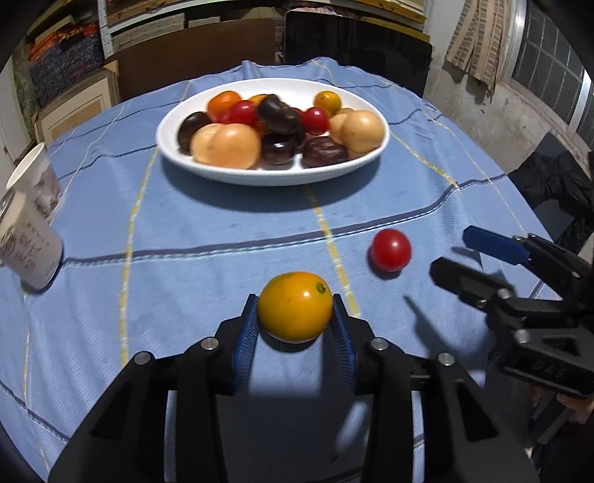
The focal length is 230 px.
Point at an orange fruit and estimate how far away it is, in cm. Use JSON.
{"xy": [296, 301], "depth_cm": 9.9}
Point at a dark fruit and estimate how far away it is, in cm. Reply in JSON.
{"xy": [195, 121], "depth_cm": 17.7}
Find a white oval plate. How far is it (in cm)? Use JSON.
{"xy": [297, 93], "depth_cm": 29.1}
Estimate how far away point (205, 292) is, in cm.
13.8
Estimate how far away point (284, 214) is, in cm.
17.8
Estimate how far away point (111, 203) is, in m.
0.175
